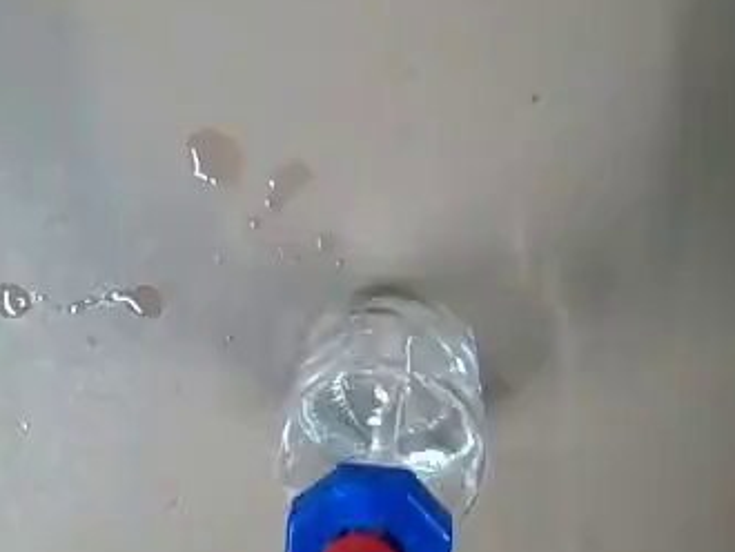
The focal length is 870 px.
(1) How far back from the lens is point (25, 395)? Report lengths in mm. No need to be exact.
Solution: roughly 291 millimetres
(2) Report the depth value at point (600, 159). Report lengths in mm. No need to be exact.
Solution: roughly 254 millimetres
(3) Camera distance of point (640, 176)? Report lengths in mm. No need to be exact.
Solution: roughly 255 millimetres
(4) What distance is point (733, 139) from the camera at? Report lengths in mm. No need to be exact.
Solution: roughly 249 millimetres
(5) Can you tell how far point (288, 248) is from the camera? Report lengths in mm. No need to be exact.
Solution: roughly 270 millimetres
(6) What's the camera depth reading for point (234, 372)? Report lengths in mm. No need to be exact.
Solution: roughly 282 millimetres
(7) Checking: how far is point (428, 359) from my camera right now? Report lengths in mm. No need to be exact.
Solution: roughly 228 millimetres
